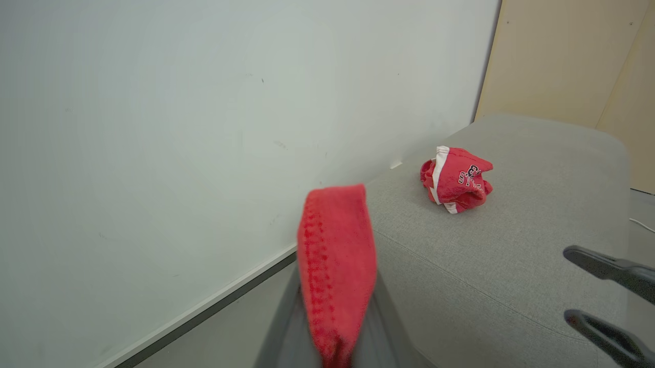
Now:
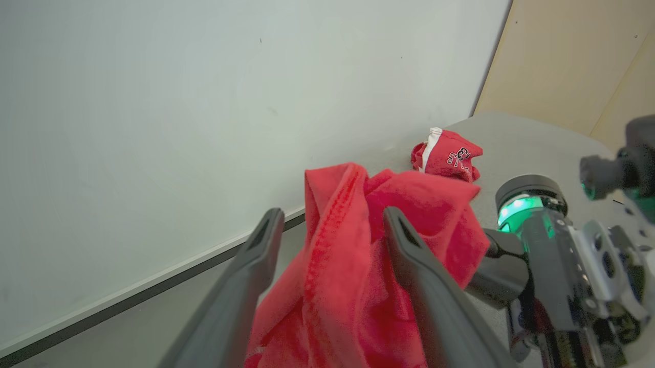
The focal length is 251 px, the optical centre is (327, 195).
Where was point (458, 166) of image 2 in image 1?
[470, 185]
